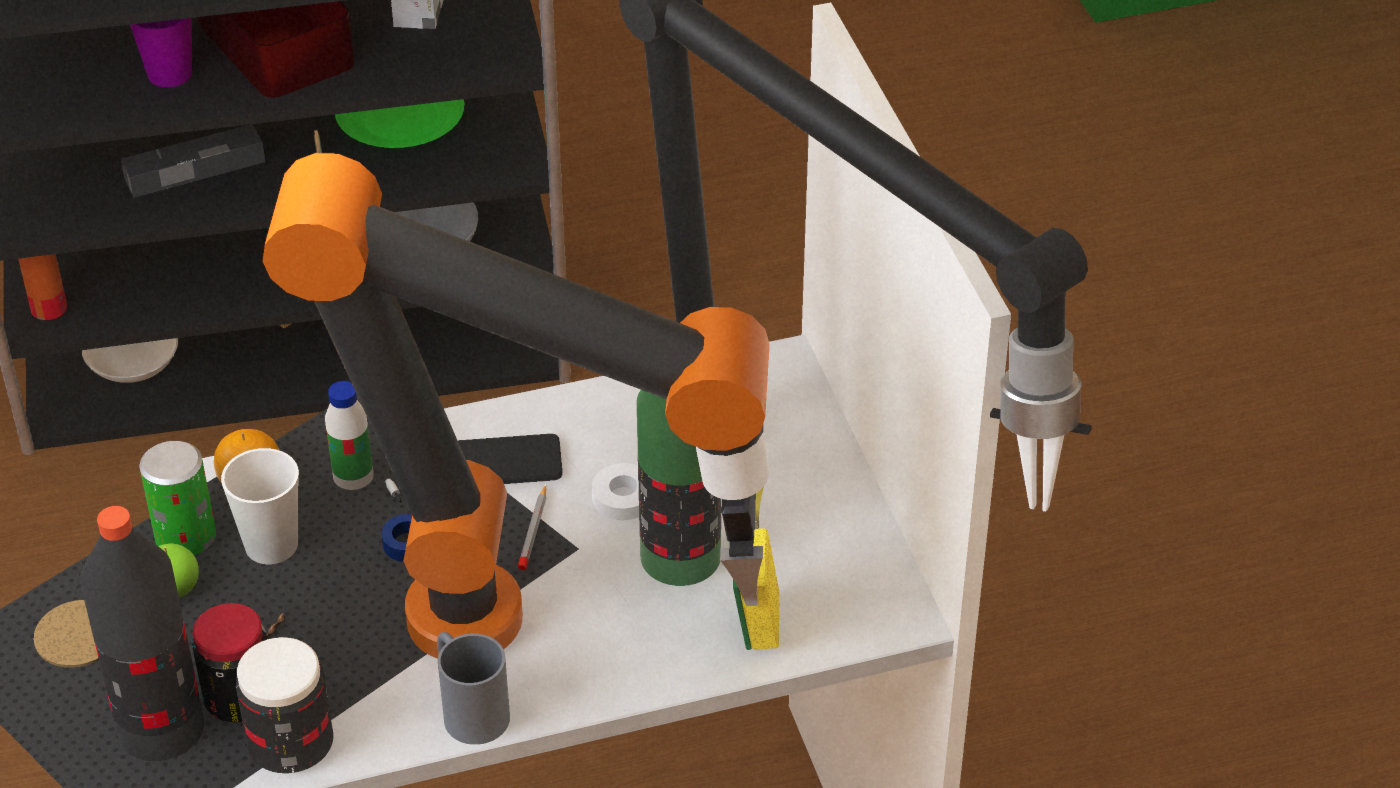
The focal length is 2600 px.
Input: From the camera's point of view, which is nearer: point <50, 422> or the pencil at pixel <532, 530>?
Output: The pencil at pixel <532, 530>.
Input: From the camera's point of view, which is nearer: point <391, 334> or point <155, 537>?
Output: Point <391, 334>.
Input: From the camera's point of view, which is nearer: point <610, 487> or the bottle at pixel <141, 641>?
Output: The bottle at pixel <141, 641>.
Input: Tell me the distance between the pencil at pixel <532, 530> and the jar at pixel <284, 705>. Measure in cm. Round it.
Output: 41 cm.
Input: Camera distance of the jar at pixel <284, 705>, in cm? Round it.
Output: 254 cm.
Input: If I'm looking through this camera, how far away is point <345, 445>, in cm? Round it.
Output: 286 cm.
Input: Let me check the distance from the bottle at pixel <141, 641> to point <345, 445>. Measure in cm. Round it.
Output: 42 cm.
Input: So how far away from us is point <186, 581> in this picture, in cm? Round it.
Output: 276 cm.
